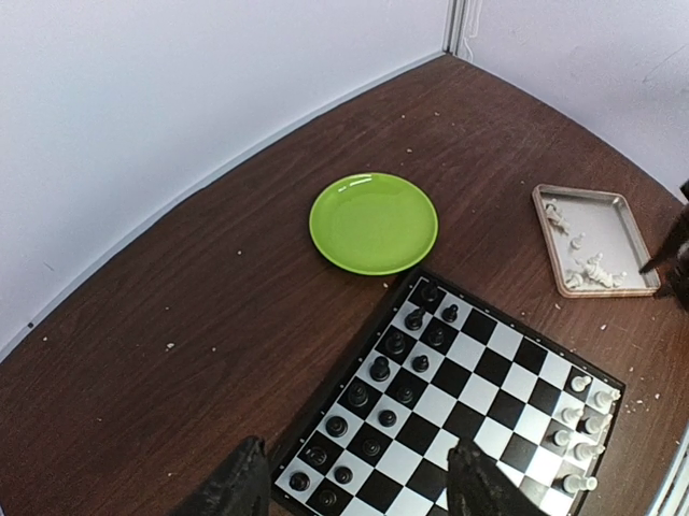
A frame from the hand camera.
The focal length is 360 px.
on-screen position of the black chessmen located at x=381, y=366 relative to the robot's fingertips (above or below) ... above
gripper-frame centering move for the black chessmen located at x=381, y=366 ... 22 millimeters right, then 126 millimeters down
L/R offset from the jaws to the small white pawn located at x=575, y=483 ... 206 millimeters right
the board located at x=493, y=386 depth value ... 321 millimeters
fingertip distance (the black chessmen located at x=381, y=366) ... 232 millimeters
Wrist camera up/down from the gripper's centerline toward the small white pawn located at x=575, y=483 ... down
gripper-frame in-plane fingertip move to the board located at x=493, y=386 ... 132 millimeters right, then 149 millimeters down
